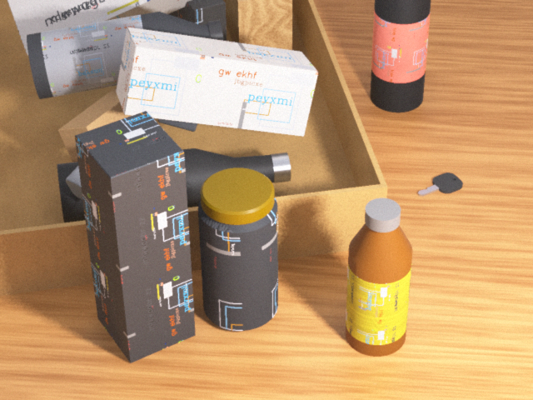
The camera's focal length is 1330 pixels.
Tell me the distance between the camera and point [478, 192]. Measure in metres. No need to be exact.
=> Roughly 1.4 m.
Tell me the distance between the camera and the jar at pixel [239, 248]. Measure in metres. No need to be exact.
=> Roughly 1.2 m.
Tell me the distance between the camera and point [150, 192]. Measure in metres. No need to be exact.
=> Roughly 1.1 m.
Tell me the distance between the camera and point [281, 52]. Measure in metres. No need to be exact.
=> Roughly 1.4 m.
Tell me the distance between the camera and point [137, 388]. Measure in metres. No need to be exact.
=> Roughly 1.2 m.
